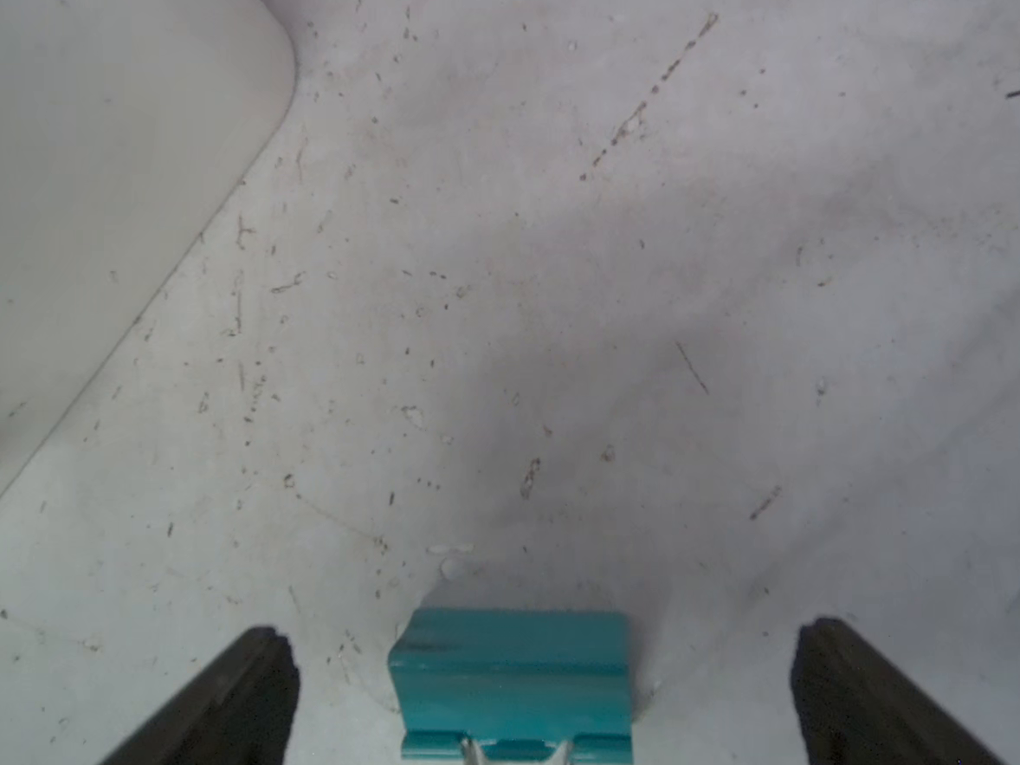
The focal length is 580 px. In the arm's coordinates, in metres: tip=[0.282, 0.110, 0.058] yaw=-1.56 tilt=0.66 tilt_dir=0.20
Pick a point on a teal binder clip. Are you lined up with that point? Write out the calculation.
Teal binder clip: at (512, 669)
Where the gripper would land, going straight down: (570, 587)
Error right in the picture ≈ -0.011 m
Error up in the picture ≈ -0.012 m
Picture right, in the arm's axes = (cos(yaw), sin(yaw)) = (cos(-1.56), sin(-1.56)) = (0.011, -1.000)
Picture up, in the arm's axes = (-sin(yaw), cos(yaw)) = (1.000, 0.011)
Move = error right × picture right + error up × picture up = -0.011 × (0.011, -1.000) + (-0.012) × (1.000, 0.011) = (-0.012, 0.011) m
Goal = tip + move = (0.282, 0.110) + (-0.012, 0.011) = (0.270, 0.121) m
Length of the move = √((-0.012)² + 0.011²) = 0.016 m
Lined up (within 0.02 m)? 0.016 < 0.02, so yes
